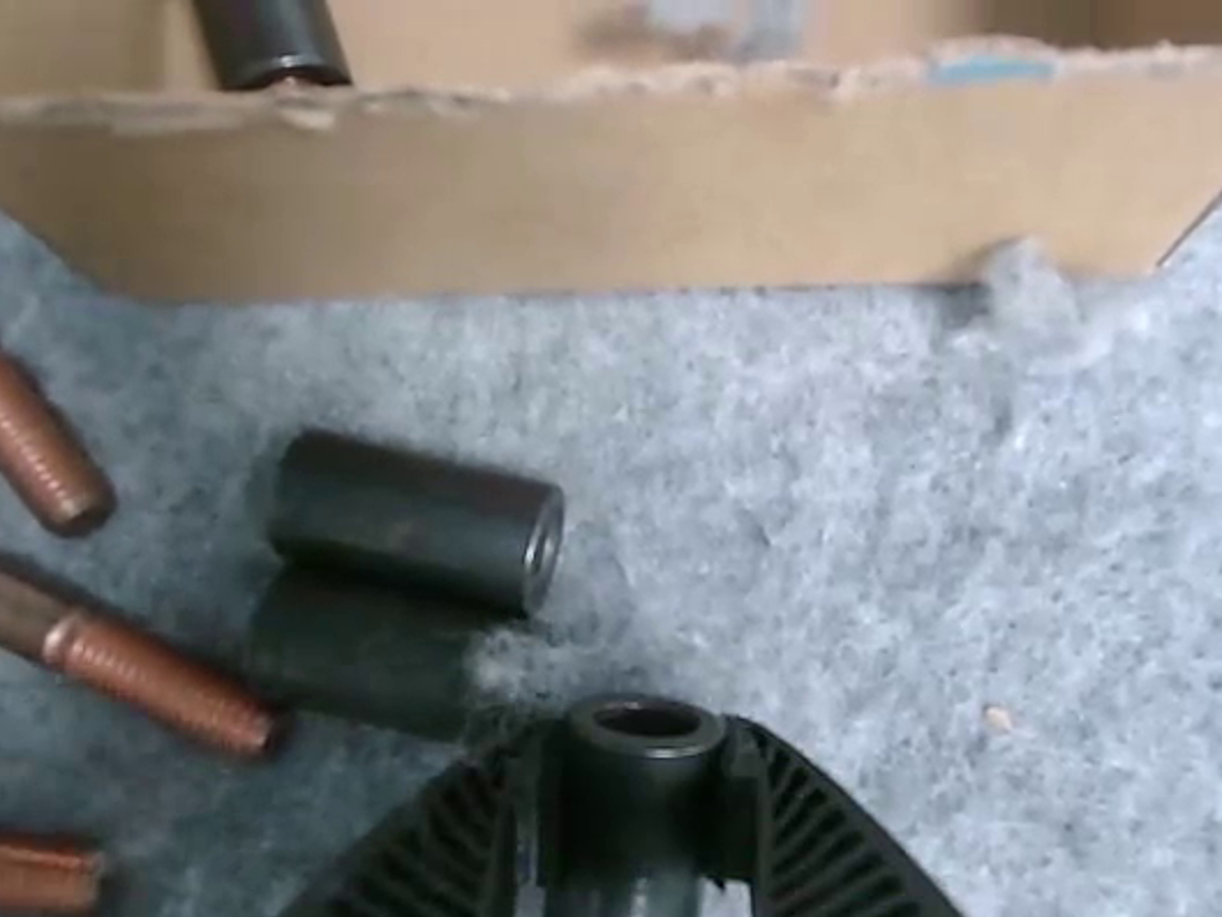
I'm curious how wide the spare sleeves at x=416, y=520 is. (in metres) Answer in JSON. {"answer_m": 0.017}
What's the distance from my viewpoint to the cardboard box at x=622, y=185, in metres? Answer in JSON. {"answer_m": 0.121}
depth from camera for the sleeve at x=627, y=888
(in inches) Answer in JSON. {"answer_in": 4.4}
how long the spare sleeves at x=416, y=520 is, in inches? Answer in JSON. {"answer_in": 1.4}
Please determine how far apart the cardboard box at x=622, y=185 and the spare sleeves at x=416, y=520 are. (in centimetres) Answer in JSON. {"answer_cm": 4.7}
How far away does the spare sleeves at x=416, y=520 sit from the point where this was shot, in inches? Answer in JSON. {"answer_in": 5.0}
